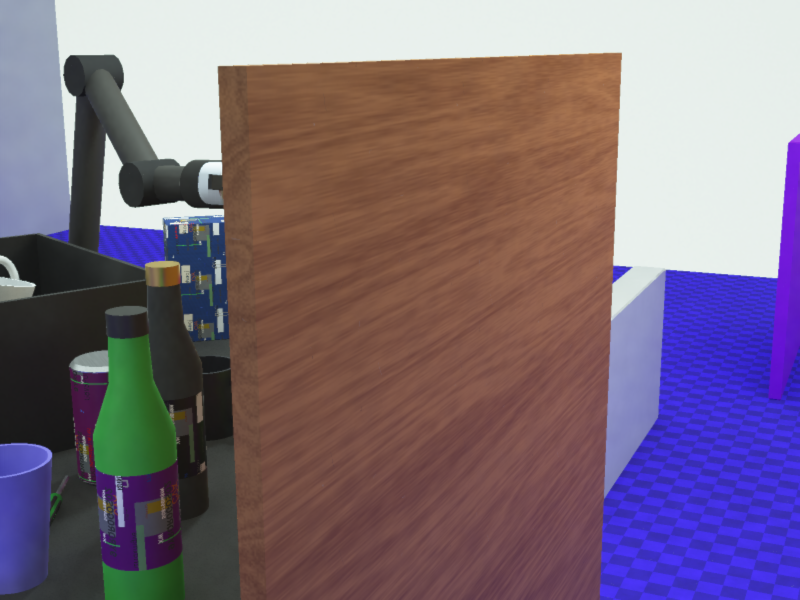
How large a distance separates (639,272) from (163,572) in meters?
2.458

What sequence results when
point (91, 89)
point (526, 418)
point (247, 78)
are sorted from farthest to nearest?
1. point (91, 89)
2. point (526, 418)
3. point (247, 78)

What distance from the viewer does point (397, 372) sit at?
33.81 inches

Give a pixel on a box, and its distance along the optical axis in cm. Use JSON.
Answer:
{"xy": [200, 273], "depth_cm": 154.2}

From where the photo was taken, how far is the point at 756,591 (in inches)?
87.64

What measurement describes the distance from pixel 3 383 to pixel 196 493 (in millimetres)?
260

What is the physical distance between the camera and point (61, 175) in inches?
259.58

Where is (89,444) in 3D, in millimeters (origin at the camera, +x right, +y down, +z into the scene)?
(-299, 139, 1036)

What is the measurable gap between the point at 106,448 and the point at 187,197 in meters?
0.540

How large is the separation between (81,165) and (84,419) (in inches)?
22.49

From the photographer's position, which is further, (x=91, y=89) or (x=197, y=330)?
(x=197, y=330)

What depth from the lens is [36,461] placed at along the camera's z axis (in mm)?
876

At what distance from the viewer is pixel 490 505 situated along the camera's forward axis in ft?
3.627

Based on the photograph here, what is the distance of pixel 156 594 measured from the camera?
804mm

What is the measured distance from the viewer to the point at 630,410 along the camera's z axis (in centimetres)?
287.0

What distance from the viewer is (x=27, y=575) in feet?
2.777

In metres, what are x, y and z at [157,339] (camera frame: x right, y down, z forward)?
(-0.213, 0.035, 0.943)

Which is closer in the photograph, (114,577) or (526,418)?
(114,577)
